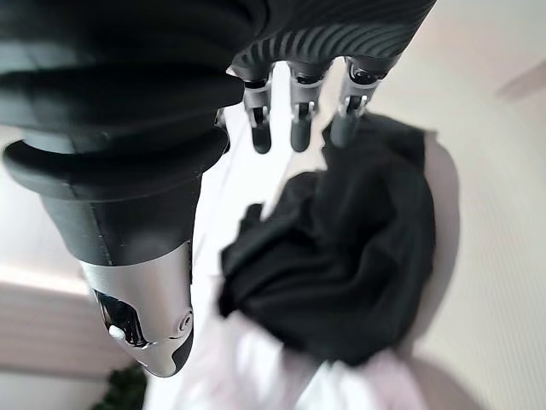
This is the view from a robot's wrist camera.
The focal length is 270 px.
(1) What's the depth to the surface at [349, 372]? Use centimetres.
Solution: 19.8 centimetres
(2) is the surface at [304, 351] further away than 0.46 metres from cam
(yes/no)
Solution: no
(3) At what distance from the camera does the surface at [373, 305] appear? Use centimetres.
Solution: 21.3 centimetres
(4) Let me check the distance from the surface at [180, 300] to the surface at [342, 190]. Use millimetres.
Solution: 208 millimetres
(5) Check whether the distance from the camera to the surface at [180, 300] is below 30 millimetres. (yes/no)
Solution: no
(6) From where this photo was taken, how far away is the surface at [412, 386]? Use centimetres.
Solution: 19.2 centimetres
